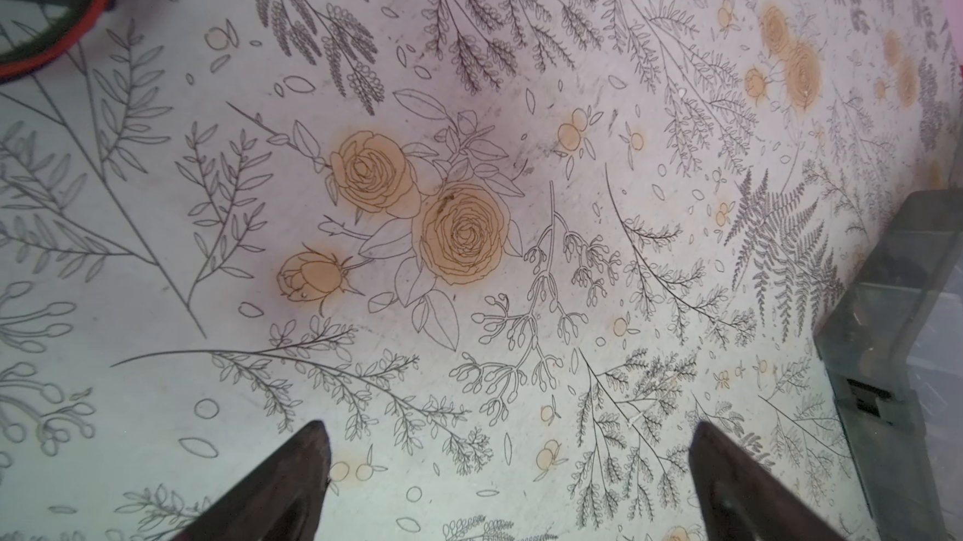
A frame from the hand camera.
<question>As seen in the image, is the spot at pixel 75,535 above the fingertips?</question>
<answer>No.</answer>
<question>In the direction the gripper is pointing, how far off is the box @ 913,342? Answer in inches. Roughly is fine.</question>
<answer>Measured along the approach axis, the fingertips are short of the box @ 913,342 by 5 in.</answer>
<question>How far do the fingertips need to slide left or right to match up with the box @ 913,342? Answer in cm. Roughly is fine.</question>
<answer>The lateral move that lines the hand up with the box @ 913,342 is 26 cm right.</answer>
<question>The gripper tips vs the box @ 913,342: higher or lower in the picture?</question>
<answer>In the picture, the gripper tips appear lower than the box @ 913,342.</answer>
